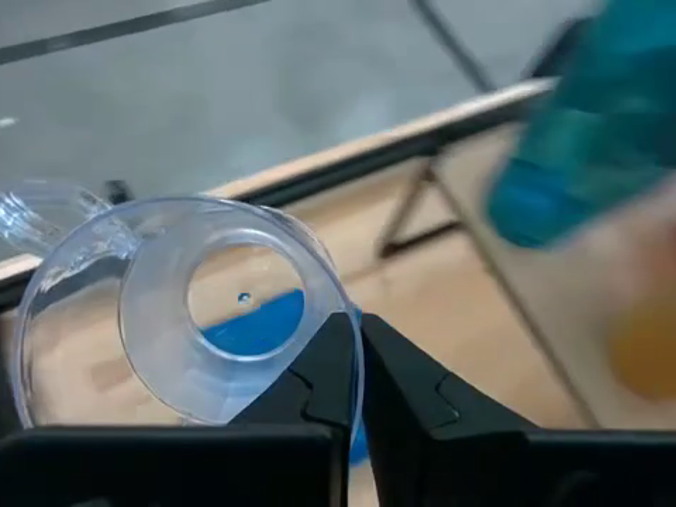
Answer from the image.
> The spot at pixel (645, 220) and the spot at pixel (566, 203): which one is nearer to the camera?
spot at pixel (566, 203)
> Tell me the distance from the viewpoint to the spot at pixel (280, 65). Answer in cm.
162.1
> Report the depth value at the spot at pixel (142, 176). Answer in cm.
135.2
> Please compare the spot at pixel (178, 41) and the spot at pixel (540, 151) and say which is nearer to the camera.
spot at pixel (540, 151)
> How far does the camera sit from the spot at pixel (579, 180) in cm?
22.9
